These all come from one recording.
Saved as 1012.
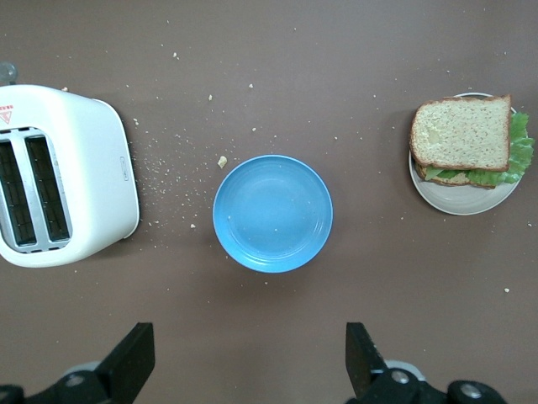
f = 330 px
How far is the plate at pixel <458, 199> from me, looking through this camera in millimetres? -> Depth: 558 millimeters.
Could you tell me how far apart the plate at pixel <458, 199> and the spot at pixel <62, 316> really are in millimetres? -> That's roughly 736 millimeters.
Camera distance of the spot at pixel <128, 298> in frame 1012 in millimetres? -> Somewhere near 583 millimeters.
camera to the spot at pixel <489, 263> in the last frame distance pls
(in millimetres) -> I'd estimate 584 millimeters.
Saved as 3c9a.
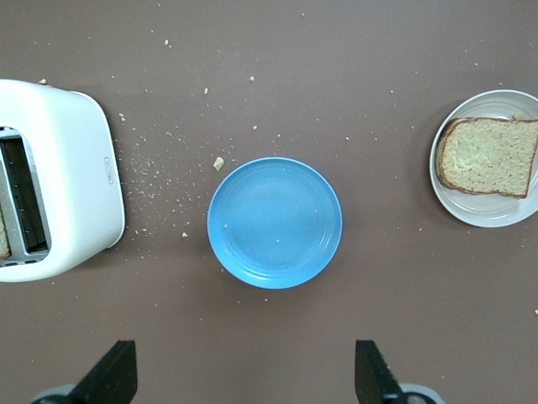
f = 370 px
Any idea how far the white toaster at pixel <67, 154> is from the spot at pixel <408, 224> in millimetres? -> Estimated: 475 millimeters.
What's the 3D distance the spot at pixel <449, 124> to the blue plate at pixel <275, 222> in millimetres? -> 293 millimeters
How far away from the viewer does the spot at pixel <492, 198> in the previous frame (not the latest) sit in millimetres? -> Looks like 553 millimeters.
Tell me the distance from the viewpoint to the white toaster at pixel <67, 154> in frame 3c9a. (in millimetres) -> About 415 millimeters.
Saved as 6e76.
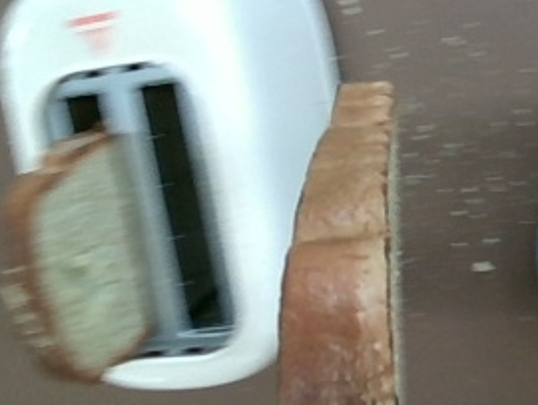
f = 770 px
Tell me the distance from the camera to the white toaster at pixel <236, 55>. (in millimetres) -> The white toaster at pixel <236, 55> sits about 370 millimeters away.
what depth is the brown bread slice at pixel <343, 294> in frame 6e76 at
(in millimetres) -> Roughly 125 millimeters from the viewpoint.
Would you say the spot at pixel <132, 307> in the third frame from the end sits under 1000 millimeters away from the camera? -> Yes.
